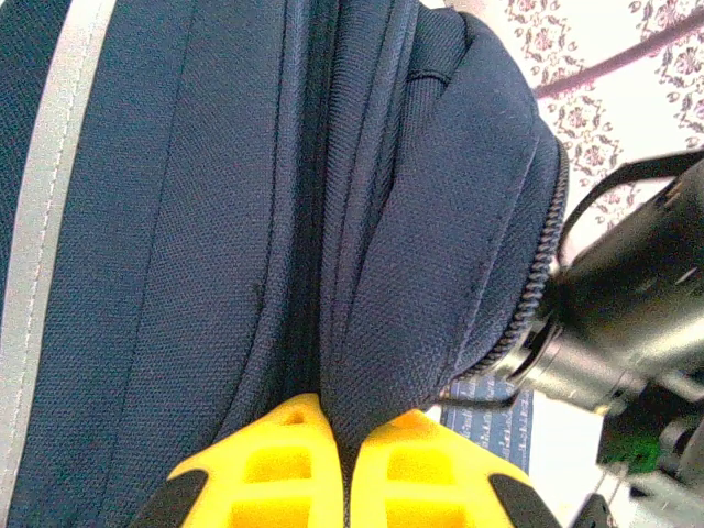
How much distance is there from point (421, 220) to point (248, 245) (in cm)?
3.4

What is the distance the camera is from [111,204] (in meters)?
0.090

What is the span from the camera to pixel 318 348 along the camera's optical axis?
0.296 ft

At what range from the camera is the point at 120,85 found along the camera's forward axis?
0.305 ft

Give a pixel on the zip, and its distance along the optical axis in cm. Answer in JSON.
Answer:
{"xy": [539, 276], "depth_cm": 7.4}

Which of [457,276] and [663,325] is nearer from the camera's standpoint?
[457,276]

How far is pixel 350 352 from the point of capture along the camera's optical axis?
0.239 ft

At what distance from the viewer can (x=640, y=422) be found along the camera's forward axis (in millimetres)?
181

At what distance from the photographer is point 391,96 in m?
0.081

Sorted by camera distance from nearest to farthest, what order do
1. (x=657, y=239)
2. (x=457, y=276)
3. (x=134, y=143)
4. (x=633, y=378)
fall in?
(x=457, y=276) → (x=134, y=143) → (x=657, y=239) → (x=633, y=378)

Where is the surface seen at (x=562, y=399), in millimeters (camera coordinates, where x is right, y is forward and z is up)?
(94, 186, -57)

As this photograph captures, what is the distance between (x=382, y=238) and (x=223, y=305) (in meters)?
0.033

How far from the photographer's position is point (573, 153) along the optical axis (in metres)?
0.626

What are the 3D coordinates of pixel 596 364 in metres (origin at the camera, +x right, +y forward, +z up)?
(0.101, 0.171, -0.039)

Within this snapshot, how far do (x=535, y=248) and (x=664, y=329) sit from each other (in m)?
0.094

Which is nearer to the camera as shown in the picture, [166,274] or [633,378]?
[166,274]

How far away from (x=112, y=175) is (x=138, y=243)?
0.016m

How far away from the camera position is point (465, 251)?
70 mm
